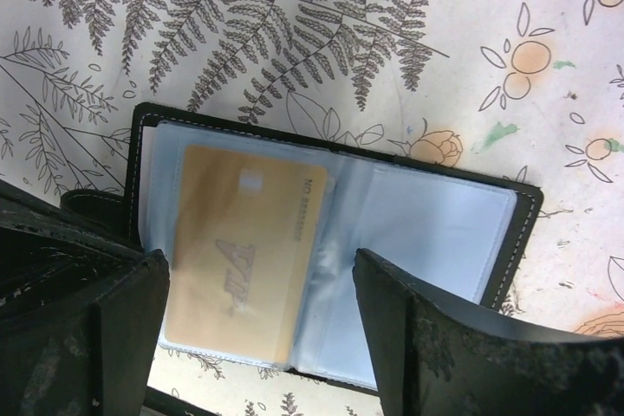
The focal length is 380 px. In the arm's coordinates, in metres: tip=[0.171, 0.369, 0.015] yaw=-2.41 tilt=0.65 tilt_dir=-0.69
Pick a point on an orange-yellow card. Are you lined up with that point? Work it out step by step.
Orange-yellow card: pixel (250, 194)
Where the gripper would land if lowered straight down: (260, 258)
Offset right in the picture ≈ -0.004 m
Offset up in the picture ≈ 0.026 m
Picture right, in the arm's axes = (cos(yaw), sin(yaw)) = (cos(-2.41), sin(-2.41)) = (-0.744, -0.668)
Picture up, in the arm's axes = (-sin(yaw), cos(yaw)) = (0.668, -0.744)
Move = offset right × picture right + offset up × picture up = -0.004 × (-0.744, -0.668) + 0.026 × (0.668, -0.744) = (0.020, -0.017) m
Goal = tip + move = (0.171, 0.369) + (0.020, -0.017) = (0.191, 0.352) m
Length of the move = √(0.020² + (-0.017)²) = 0.026 m
Lined up (within 0.02 m)? 0.026 ≥ 0.02, so no
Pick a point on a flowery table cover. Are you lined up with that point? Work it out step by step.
Flowery table cover: pixel (471, 86)
Where the gripper would land if lowered straight down: (260, 258)
Offset right in the picture ≈ 0.076 m
Offset up in the picture ≈ 0.066 m
Picture right, in the arm's axes = (cos(yaw), sin(yaw)) = (cos(-2.41), sin(-2.41)) = (-0.744, -0.668)
Picture up, in the arm's axes = (-sin(yaw), cos(yaw)) = (0.668, -0.744)
Move = offset right × picture right + offset up × picture up = 0.076 × (-0.744, -0.668) + 0.066 × (0.668, -0.744) = (-0.012, -0.100) m
Goal = tip + move = (0.171, 0.369) + (-0.012, -0.100) = (0.159, 0.269) m
Length of the move = √((-0.012)² + (-0.100)²) = 0.101 m
Lined up (within 0.02 m)? 0.101 ≥ 0.02, so no
